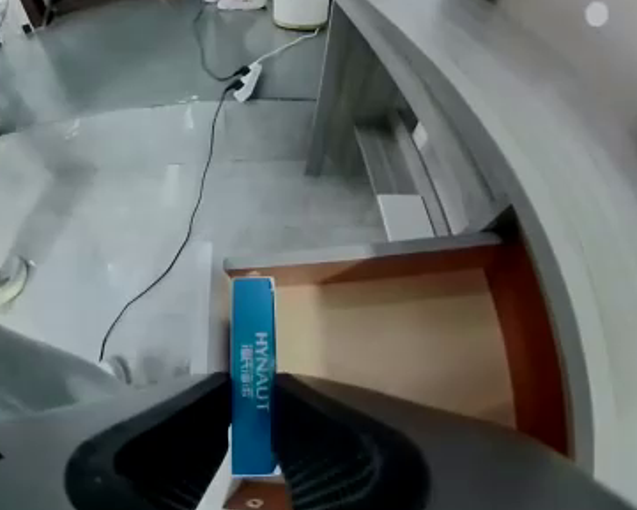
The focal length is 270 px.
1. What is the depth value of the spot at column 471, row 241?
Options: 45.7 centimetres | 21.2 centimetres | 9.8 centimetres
21.2 centimetres
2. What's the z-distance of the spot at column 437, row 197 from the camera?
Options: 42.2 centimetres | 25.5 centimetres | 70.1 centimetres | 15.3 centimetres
70.1 centimetres
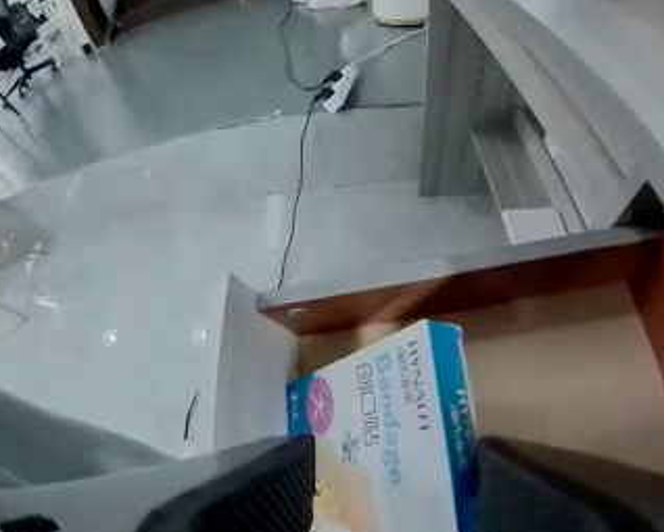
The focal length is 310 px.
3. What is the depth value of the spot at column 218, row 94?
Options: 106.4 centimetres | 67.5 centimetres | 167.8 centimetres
106.4 centimetres
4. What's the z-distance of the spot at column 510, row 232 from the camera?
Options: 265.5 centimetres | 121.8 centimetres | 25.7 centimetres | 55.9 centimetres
55.9 centimetres
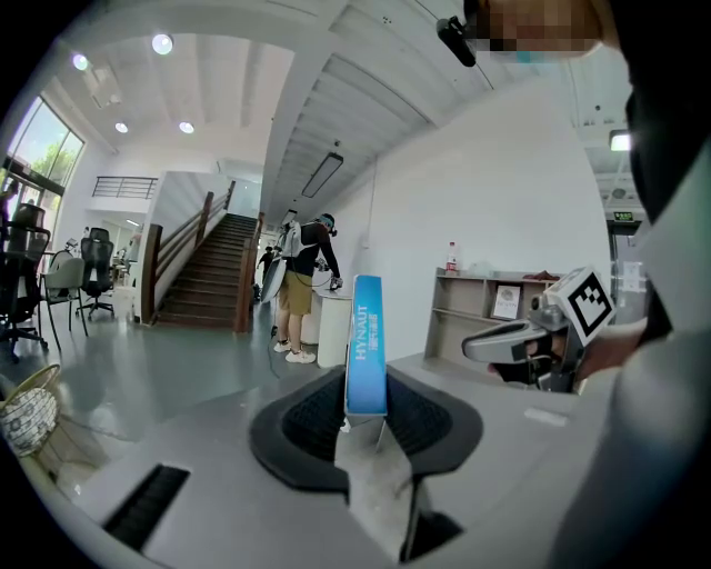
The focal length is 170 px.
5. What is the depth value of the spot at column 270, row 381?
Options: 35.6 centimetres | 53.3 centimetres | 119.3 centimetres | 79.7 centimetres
119.3 centimetres
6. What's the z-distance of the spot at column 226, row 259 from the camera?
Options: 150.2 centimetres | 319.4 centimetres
319.4 centimetres
